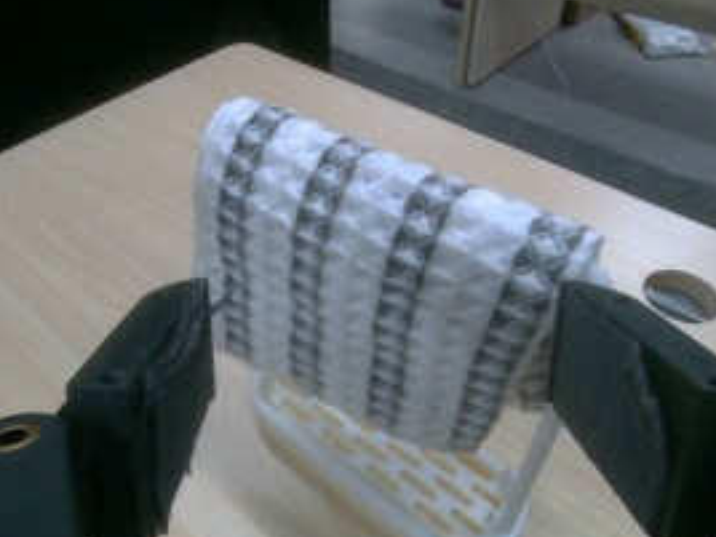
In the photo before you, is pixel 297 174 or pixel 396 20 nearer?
pixel 297 174

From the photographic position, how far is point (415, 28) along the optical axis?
209.7cm

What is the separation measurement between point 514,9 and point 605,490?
173.0 centimetres

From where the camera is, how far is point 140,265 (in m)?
0.427

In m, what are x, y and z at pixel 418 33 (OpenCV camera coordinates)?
(0.208, -0.826, 2.064)

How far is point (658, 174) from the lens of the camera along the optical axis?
150.3cm

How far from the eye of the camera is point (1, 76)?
3.604ft

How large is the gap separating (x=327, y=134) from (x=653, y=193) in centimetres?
146.0

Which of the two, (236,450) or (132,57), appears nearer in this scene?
(236,450)

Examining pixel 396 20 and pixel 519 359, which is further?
pixel 396 20

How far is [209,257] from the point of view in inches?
9.31

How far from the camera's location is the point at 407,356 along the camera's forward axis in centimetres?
20.6

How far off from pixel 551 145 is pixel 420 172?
1.534 m

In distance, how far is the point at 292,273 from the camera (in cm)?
21.2

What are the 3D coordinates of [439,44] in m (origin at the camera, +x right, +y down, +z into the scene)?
(0.275, -0.766, 2.007)

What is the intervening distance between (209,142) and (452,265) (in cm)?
10.2

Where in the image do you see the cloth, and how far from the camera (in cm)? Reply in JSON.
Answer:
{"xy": [388, 265], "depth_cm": 18.4}

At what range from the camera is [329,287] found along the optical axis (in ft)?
0.672
